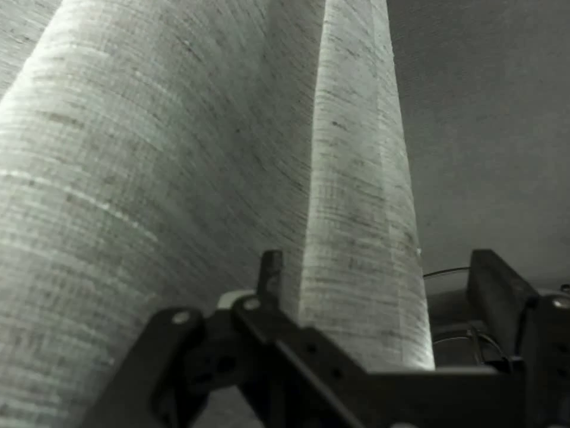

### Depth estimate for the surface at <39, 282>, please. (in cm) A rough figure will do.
That's 11 cm.

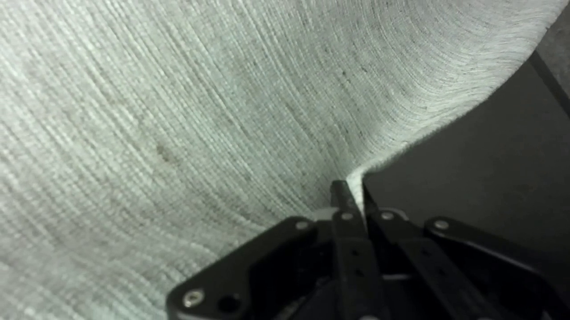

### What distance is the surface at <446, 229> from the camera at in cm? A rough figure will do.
Its depth is about 12 cm.

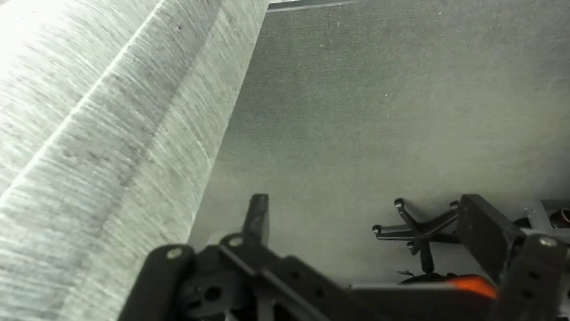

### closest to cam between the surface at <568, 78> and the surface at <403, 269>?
The surface at <568, 78> is nearer the lens.

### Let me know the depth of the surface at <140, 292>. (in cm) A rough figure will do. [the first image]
Estimated at 13 cm.

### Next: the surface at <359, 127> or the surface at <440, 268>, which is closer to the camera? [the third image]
The surface at <359, 127>, by the look of it.

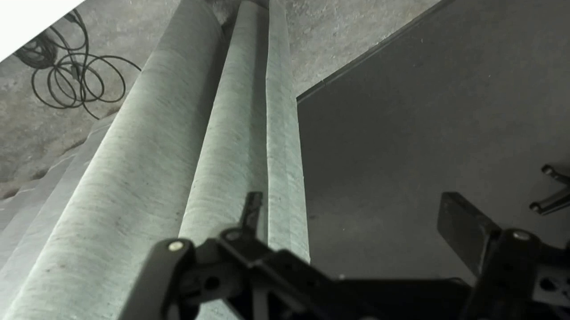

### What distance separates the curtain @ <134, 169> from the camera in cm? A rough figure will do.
It's 52 cm away.

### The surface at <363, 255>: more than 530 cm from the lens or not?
no

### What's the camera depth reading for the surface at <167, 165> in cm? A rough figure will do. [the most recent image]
Estimated at 58 cm.

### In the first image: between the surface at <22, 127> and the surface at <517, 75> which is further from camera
The surface at <517, 75> lies farther out.

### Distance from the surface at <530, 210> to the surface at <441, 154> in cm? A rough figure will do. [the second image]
Roughly 48 cm in a straight line.

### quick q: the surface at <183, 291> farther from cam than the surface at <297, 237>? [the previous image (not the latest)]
no

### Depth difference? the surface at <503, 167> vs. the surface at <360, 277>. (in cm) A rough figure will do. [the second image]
The surface at <503, 167> sits 152 cm further back.

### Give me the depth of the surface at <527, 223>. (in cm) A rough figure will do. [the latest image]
Roughly 243 cm.

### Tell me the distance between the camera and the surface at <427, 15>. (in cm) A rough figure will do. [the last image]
About 154 cm from the camera.

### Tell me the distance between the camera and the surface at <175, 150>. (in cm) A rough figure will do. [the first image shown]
Estimated at 15 cm.

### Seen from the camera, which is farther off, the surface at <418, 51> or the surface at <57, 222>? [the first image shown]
The surface at <418, 51> sits farther back.

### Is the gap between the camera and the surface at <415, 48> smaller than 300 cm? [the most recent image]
yes

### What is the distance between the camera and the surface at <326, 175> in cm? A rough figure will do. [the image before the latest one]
Somewhere near 228 cm.

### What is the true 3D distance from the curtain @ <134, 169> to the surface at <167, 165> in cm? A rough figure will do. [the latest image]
Estimated: 7 cm.

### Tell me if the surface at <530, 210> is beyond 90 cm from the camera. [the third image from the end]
yes

